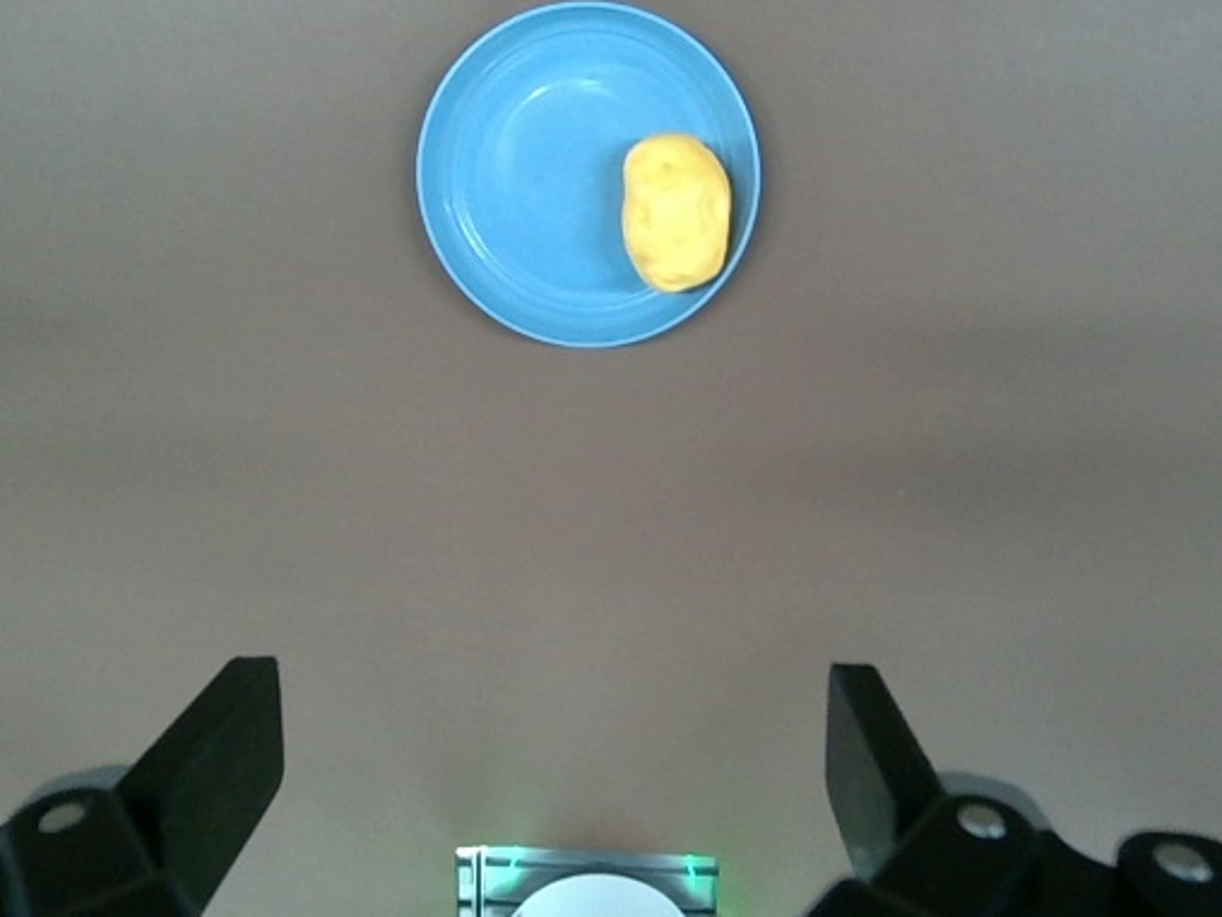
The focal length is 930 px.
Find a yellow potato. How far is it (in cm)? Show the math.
Pixel: (674, 179)
Endpoints: (677, 133), (677, 290)
Apparent size = 290 - 133 = 157 px
Actual size ≈ 8.8 cm
Depth = focal length × actual size / apparent size = 930 × 8.8 / 157 = 52.1 cm
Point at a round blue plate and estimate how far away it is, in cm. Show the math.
Pixel: (535, 119)
Endpoints: (588, 3), (588, 345)
Apparent size = 345 - 3 = 342 px
Actual size ≈ 20.0 cm
Depth = focal length × actual size / apparent size = 930 × 20.0 / 342 = 54.4 cm
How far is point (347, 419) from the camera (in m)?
0.61
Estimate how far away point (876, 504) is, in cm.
61.8
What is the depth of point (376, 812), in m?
0.69
